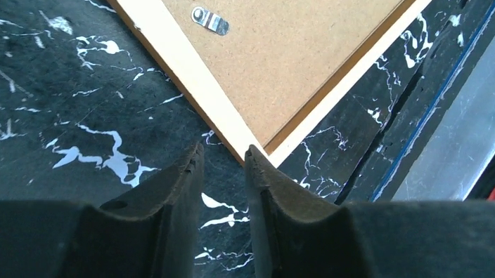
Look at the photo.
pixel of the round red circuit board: round red circuit board not visible
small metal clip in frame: yes
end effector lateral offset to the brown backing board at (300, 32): right: 4.8 cm
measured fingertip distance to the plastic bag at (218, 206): not in frame
